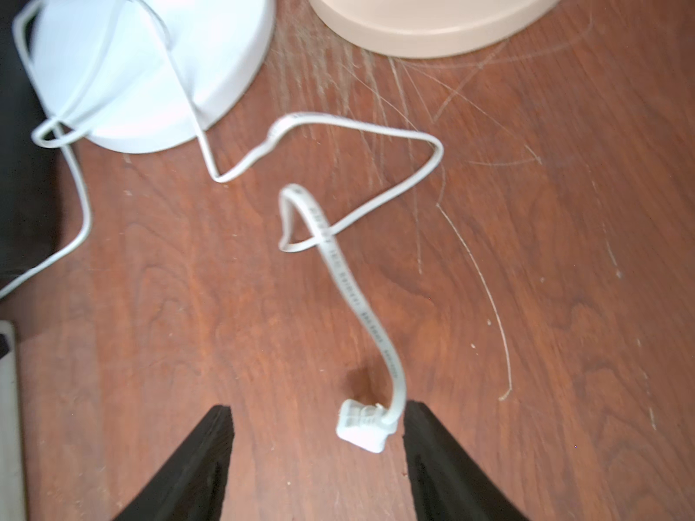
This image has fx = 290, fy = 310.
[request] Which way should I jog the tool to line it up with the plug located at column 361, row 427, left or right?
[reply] Right
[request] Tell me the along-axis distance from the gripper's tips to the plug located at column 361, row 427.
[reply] Around 3.8 centimetres
